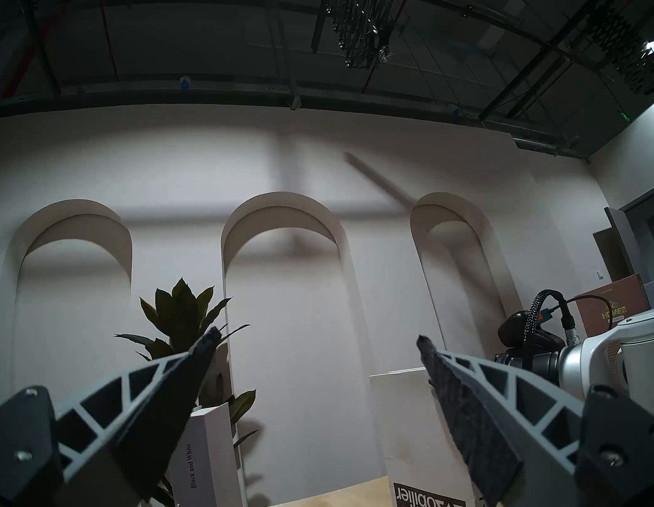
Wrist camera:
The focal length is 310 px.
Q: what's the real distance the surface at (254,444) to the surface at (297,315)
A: About 77 cm
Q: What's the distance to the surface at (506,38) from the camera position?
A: About 388 cm
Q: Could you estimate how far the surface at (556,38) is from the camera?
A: About 181 cm
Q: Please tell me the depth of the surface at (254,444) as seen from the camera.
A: About 153 cm
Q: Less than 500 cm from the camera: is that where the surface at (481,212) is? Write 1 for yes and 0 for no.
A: 1
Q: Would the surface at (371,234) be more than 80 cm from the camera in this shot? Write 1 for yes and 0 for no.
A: 1
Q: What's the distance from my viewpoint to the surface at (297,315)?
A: About 189 cm
